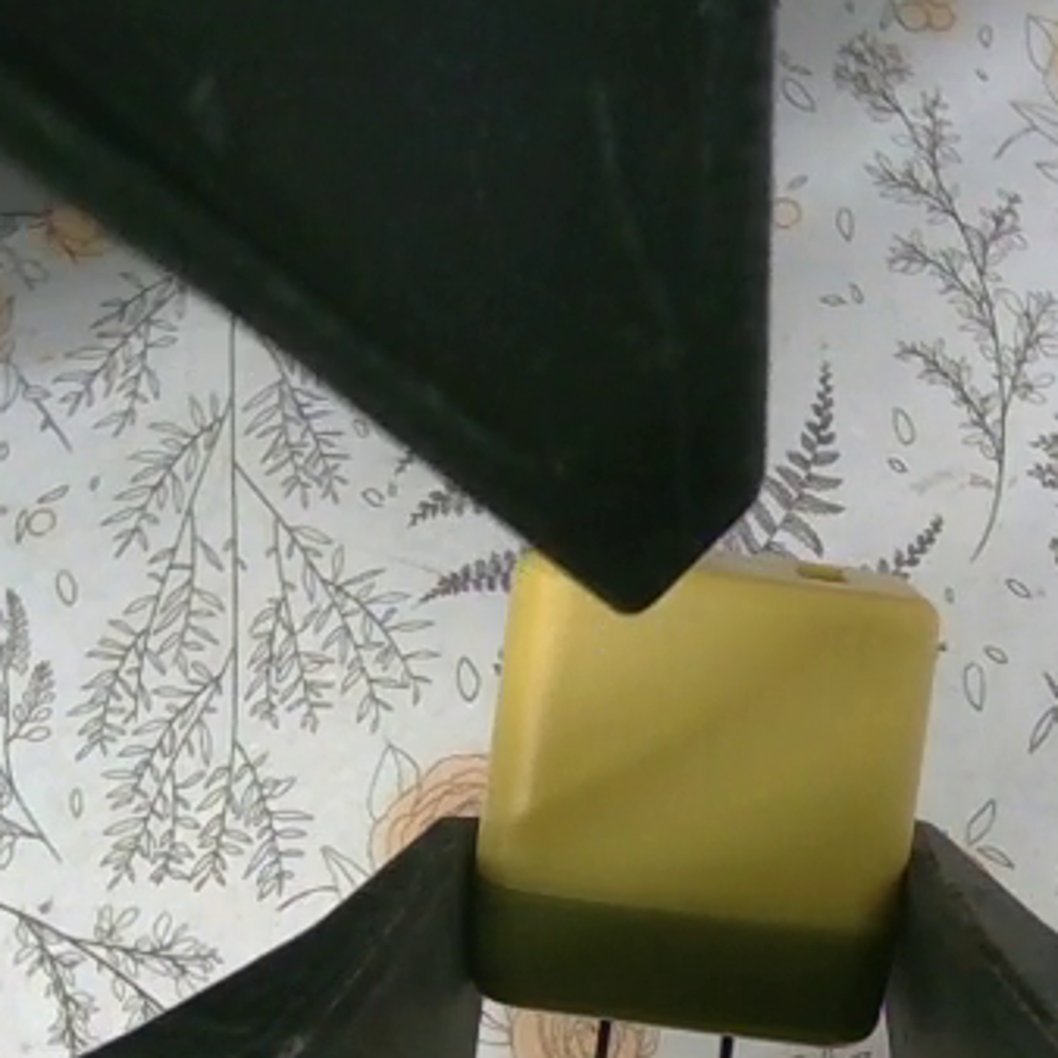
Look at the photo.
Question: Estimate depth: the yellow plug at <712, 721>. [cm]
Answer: 12.2 cm.

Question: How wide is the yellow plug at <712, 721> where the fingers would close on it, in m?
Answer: 0.039 m.

